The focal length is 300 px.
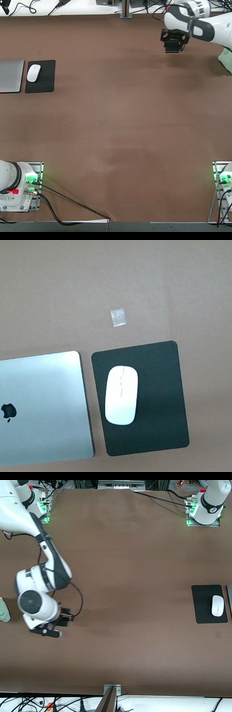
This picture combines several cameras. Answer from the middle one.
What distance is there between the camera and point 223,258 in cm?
55.1

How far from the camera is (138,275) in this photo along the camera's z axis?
0.564 metres

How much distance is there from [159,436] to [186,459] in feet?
0.230

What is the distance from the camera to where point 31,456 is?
1.921 feet

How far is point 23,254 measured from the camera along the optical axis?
1.901ft

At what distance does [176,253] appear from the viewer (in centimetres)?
55.7

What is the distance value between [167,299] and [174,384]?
158 mm

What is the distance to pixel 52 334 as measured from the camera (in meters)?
0.581

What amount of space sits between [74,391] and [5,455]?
0.196 m

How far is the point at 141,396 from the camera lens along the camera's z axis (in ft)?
1.872

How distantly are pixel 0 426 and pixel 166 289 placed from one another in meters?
0.416

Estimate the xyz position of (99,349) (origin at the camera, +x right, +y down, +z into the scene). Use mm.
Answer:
(-31, -12, 575)

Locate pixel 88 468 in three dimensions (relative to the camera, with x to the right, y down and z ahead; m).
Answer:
(-0.055, 0.226, 0.585)

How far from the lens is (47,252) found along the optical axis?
576mm

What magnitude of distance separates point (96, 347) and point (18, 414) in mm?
202

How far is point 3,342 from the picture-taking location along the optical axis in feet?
1.932

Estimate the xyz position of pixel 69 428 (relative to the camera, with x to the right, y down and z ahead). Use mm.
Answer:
(-91, 141, 576)

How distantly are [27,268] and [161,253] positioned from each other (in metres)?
0.249
